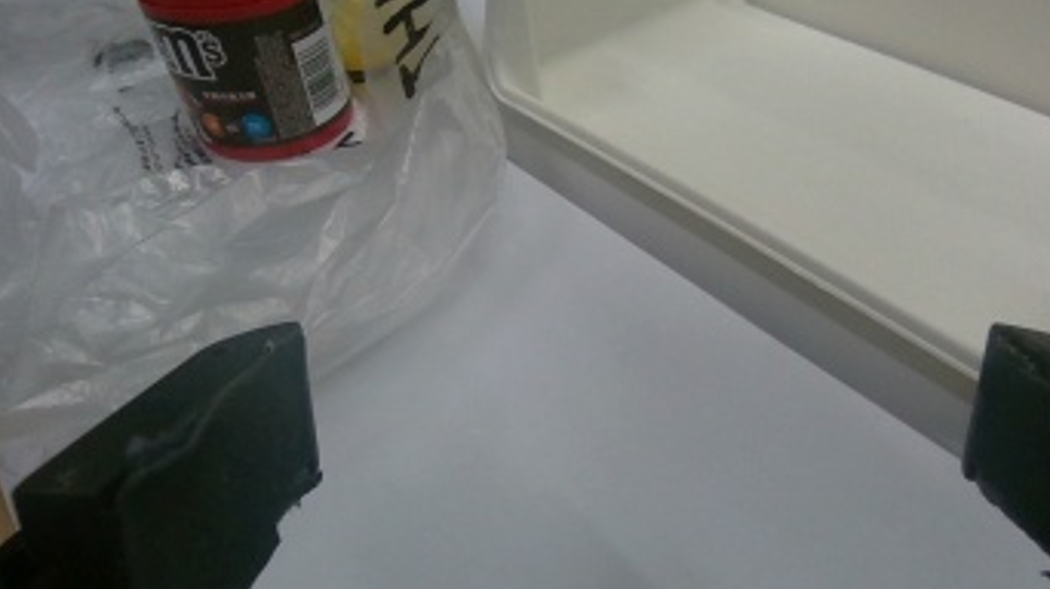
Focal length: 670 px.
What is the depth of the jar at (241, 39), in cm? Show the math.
True span ≈ 5.8 cm
Endpoints: (165, 59), (322, 18)
Span in the image = √((322 - 165)² + (59 - 18)²) = 162 px
Depth = focal length × true span / span in the image = 670 × 5.8 / 162 = 24.0 cm
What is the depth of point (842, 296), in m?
0.194
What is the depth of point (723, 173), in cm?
26.6
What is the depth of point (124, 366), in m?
0.149
